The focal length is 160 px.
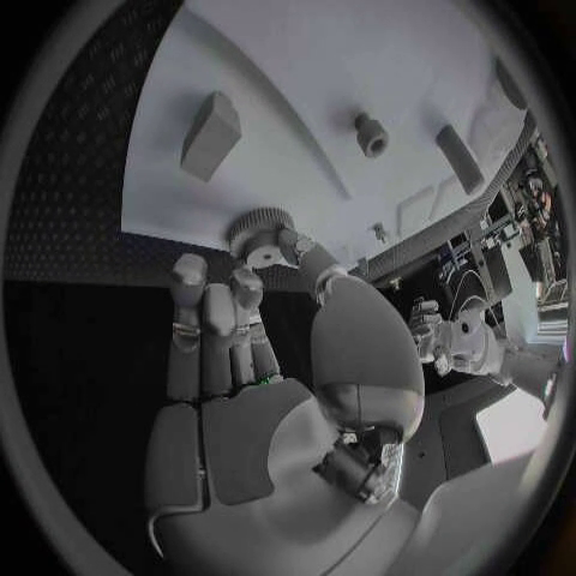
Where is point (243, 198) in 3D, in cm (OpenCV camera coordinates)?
(-2.7, -4.8, 10.1)

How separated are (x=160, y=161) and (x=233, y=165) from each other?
1.57 inches

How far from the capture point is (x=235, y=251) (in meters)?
0.135

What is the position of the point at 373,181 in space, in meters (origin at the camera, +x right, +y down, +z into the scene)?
(0.067, -0.062, 0.098)

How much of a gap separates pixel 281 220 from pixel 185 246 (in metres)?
0.088

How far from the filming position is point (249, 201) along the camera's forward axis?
0.344ft

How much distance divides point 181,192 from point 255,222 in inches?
2.16

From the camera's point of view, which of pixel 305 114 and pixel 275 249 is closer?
pixel 305 114

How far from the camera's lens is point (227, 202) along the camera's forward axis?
10.0 cm

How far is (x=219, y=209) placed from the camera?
0.337ft

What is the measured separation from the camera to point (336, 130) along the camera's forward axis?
0.060 meters

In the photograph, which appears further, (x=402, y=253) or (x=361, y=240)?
(x=402, y=253)

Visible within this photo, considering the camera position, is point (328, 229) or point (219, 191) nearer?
point (219, 191)

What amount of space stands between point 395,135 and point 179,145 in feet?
0.392

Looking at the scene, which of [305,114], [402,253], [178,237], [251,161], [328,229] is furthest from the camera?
[402,253]

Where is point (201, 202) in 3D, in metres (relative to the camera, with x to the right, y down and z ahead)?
(-0.053, -0.044, 0.092)

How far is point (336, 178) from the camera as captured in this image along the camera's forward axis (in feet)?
0.342

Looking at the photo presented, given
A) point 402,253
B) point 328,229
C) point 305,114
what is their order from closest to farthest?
point 305,114 → point 328,229 → point 402,253

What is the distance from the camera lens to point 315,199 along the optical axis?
0.398 feet

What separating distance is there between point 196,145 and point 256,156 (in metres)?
0.044

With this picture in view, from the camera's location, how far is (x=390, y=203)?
147 mm

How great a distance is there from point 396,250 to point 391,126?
14.00 inches

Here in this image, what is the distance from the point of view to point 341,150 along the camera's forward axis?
2.78 inches
